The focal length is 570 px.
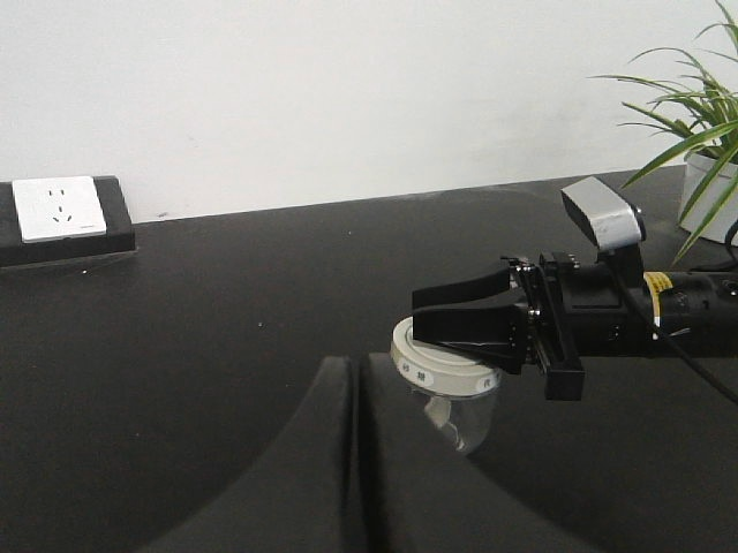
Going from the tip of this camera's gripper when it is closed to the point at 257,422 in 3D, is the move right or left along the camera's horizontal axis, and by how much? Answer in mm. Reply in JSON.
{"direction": "left", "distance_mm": 74}

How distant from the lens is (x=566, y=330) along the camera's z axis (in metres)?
0.333

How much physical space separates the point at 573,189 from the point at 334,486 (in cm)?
34.3

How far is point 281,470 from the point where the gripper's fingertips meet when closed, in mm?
47

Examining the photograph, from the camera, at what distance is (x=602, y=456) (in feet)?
1.402

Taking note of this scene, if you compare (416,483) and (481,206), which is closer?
(416,483)

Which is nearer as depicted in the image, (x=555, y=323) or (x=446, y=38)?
(x=555, y=323)

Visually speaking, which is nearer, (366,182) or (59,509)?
(59,509)

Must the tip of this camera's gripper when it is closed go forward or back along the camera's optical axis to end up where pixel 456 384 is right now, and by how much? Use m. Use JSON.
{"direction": "forward", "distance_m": 0.244}

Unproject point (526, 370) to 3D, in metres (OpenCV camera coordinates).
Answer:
(0.157, 0.109, 0.524)

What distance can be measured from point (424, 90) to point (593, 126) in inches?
19.66

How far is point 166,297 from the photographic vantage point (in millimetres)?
585

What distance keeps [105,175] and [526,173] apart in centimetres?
82.2

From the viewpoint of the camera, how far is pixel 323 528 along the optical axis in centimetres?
6.0

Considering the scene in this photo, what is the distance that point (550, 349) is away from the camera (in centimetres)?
33.3

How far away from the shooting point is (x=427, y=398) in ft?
1.224

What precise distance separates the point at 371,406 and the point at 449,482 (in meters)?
0.024

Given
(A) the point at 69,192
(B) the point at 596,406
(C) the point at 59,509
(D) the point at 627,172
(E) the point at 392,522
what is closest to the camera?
(E) the point at 392,522

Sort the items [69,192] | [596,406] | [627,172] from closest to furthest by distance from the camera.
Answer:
1. [596,406]
2. [69,192]
3. [627,172]

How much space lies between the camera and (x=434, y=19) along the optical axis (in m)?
0.897

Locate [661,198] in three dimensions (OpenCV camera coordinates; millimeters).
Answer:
(610, -107, 1142)

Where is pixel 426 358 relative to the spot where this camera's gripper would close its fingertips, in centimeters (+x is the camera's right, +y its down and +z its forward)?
(4.6, 4.1, 25.4)

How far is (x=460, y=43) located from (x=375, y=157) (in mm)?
236

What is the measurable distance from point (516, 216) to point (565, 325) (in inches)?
25.50

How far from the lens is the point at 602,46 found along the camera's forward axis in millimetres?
1151

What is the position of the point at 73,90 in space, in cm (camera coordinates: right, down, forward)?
(-32.9, -18.8, 66.5)

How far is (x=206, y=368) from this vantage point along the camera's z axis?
480 mm
